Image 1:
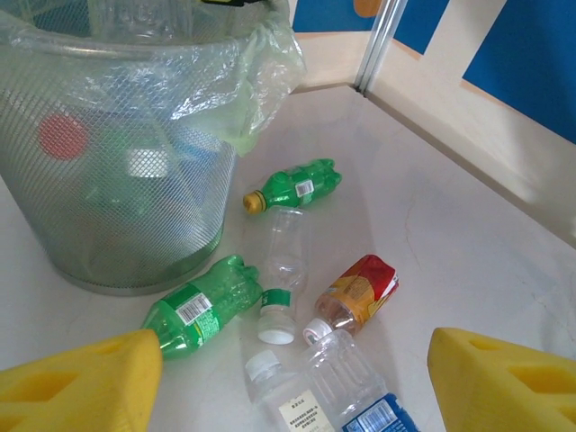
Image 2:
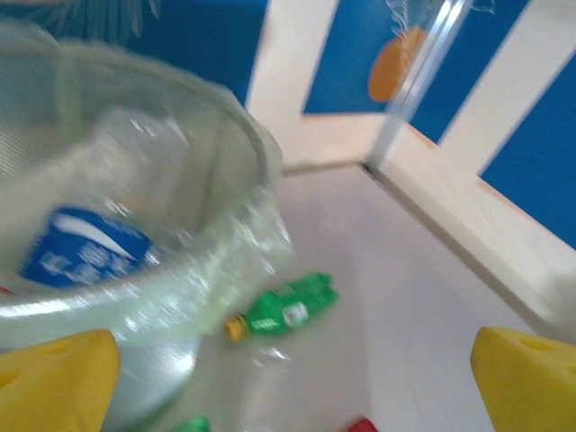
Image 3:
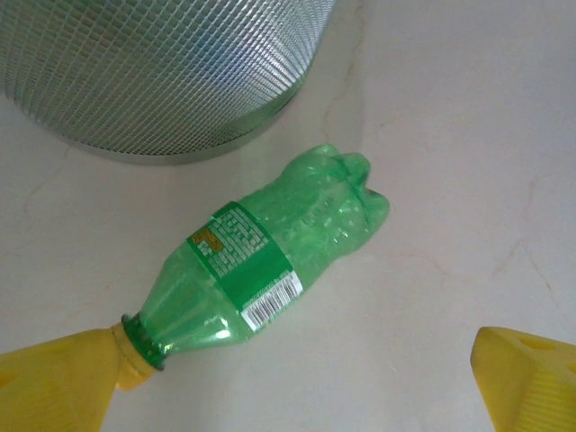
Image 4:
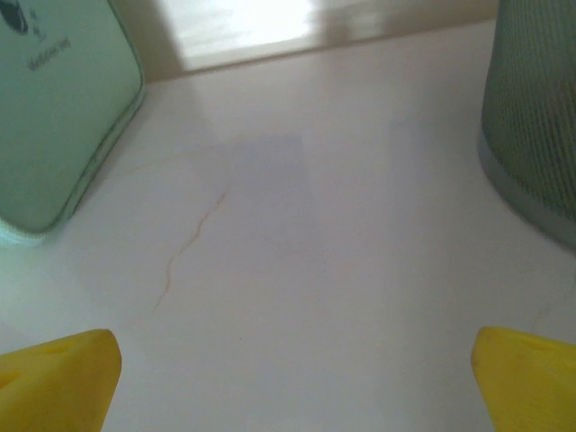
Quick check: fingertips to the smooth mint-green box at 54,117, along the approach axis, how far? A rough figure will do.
around 19 centimeters
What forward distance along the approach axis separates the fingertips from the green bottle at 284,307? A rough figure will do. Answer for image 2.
around 28 centimeters
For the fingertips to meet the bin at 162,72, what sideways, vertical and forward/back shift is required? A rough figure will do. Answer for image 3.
left: 5 centimeters; up: 6 centimeters; forward: 7 centimeters
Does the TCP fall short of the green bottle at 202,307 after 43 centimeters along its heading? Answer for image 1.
no
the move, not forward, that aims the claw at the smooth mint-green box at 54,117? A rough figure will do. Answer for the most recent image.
left: 17 centimeters; up: 3 centimeters
